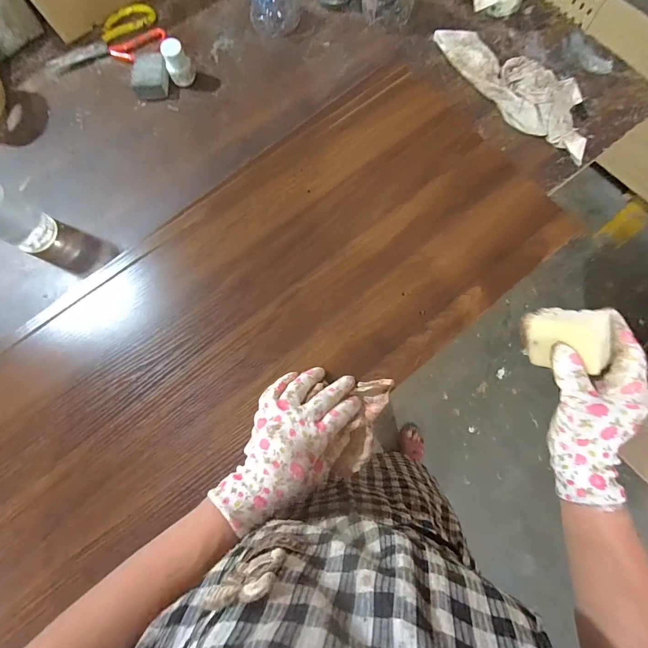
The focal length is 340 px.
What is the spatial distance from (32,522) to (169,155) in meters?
0.513

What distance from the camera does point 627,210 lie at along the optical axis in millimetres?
1289

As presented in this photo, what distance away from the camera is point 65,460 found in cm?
38.1

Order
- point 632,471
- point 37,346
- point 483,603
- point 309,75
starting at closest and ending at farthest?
point 483,603
point 37,346
point 309,75
point 632,471

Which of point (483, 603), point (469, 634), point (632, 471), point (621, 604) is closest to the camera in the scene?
point (469, 634)

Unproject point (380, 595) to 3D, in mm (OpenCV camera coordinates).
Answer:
(34, 162, 202)

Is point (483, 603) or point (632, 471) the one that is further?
point (632, 471)

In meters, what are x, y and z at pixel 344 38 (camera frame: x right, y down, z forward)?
(0.037, -0.497, 0.581)

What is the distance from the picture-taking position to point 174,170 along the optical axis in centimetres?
53.4

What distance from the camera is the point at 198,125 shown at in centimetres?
54.7

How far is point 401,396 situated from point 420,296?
0.860 metres

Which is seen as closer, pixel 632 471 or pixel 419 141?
pixel 419 141

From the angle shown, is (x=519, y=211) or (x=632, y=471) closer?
(x=519, y=211)

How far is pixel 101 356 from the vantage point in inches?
15.91

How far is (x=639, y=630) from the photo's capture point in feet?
0.840

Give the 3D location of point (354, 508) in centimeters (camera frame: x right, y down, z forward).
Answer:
(3.9, 23.2, 42.6)

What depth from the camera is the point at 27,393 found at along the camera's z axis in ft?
1.328

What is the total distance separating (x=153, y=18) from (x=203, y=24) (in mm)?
84

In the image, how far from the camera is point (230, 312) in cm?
41.8

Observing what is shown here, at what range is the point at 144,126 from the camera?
0.539 meters

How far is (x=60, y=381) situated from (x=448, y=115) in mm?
607

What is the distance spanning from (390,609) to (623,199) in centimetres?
169.7

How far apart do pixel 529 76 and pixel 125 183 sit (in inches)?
25.36
